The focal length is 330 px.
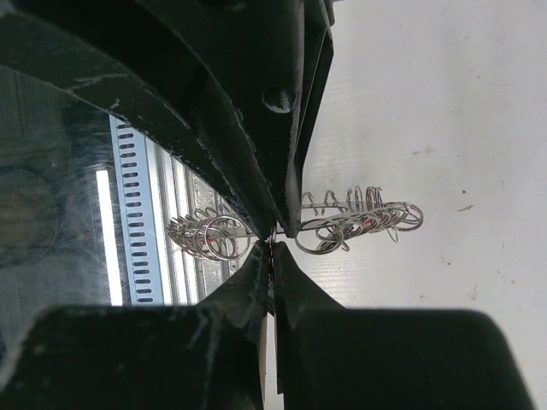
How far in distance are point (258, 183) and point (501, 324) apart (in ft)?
1.093

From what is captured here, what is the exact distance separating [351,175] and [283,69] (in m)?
0.281

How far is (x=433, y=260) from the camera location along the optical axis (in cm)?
33.1

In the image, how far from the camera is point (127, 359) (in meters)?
0.031

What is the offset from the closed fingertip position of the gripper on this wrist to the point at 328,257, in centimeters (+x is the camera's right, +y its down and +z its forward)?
(5.7, 3.4, 19.3)

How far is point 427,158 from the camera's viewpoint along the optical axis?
1.068 feet

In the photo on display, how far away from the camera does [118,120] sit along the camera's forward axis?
363 millimetres

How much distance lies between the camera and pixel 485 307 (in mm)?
328

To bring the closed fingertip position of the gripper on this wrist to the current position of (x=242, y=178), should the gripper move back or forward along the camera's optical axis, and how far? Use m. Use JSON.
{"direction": "back", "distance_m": 0.036}

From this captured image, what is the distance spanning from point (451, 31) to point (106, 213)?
403 millimetres

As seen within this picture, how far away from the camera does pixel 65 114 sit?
0.369 metres

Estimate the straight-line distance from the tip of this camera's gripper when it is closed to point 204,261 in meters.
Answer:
0.230

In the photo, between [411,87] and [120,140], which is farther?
[120,140]

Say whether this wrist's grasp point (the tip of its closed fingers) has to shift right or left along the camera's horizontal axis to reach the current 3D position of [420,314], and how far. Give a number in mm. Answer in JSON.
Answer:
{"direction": "right", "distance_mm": 16}

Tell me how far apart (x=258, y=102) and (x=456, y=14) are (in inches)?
13.33

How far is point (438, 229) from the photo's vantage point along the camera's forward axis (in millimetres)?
329

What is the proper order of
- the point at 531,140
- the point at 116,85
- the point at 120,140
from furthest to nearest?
the point at 120,140
the point at 531,140
the point at 116,85

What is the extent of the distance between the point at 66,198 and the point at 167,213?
0.123 metres

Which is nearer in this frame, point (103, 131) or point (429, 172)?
point (429, 172)

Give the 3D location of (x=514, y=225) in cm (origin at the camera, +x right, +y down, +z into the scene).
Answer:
(23.3, 1.8, 32.0)

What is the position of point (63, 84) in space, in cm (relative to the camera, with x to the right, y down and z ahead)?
(-4.5, -2.6, 7.0)

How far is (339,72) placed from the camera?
1.082 ft

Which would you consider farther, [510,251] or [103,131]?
[103,131]

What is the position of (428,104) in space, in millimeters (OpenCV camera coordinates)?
(150, -100, 322)

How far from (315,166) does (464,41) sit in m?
0.184

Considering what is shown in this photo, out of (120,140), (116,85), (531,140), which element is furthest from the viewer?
(120,140)

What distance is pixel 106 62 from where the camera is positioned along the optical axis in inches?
2.44
